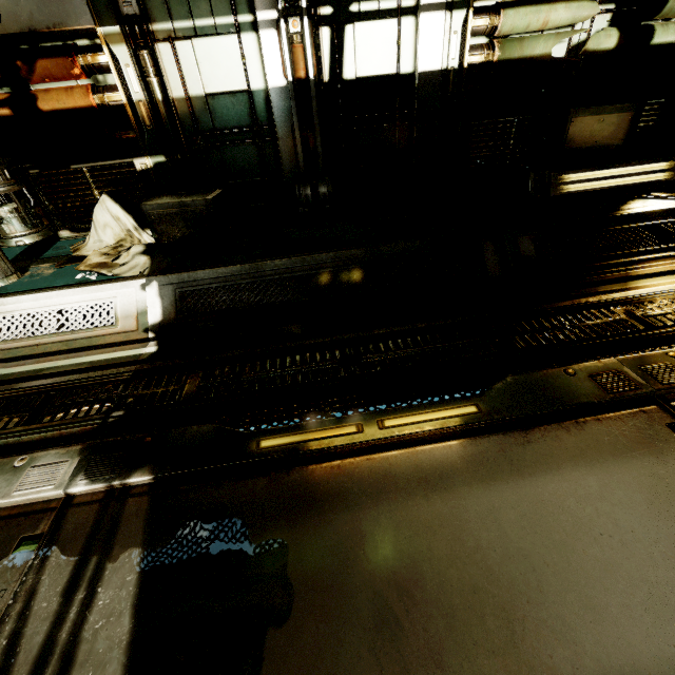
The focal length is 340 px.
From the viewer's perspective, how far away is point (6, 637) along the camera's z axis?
55.8 inches

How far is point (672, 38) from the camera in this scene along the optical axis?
4227mm

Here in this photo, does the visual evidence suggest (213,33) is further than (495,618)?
Yes

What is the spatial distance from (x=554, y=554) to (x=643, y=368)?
1551 millimetres

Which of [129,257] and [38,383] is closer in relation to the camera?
[38,383]

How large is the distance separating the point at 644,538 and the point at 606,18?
5916 mm

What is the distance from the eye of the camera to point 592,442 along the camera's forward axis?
1.91 metres

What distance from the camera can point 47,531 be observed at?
1.77m

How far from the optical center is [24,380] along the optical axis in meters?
2.85

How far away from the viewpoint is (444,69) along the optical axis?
162 inches

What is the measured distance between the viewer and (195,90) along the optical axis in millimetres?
3932

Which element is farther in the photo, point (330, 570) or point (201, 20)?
point (201, 20)

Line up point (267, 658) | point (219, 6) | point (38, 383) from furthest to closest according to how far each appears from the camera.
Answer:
point (219, 6)
point (38, 383)
point (267, 658)

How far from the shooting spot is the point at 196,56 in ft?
12.4

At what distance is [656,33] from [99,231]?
7.21 metres

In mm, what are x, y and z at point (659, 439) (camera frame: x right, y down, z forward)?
(1804, 570, 1890)

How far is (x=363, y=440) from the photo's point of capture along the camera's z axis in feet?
6.58

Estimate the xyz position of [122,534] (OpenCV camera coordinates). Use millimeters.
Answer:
(-1098, 1006, 1727)

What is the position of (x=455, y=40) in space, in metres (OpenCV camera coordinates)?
(1.38, -3.49, 3.96)

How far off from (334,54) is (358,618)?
5.10 metres

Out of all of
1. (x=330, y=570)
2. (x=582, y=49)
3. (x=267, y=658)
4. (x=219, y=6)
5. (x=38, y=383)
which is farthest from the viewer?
(x=582, y=49)

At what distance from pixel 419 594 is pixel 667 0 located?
6.75 m

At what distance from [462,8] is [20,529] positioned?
6005mm
